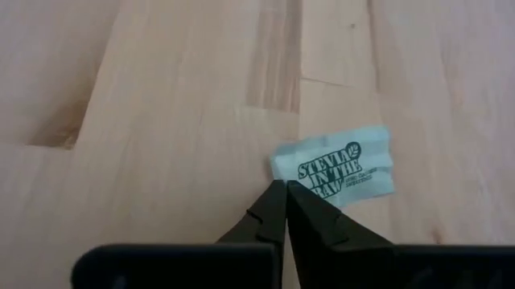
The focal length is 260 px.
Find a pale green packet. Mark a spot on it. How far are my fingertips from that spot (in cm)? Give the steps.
Where the fingertips would meet: at (283, 189), depth: about 10.9 cm
Pale green packet: at (339, 163), depth: about 12.4 cm
Ahead = object depth - fingertip depth = 12.4 - 10.9 = 1.5 cm
Right of the fingertips: about 2.8 cm
Down from the fingertips: about -1.0 cm
Distance = sqrt(ahead^2 + right^2 + down^2) = sqrt(1.5^2 + 2.8^2 + (-1.0)^2) = 3.3 cm
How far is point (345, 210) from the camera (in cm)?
12.0
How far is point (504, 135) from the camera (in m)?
0.154
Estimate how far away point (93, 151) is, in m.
0.106
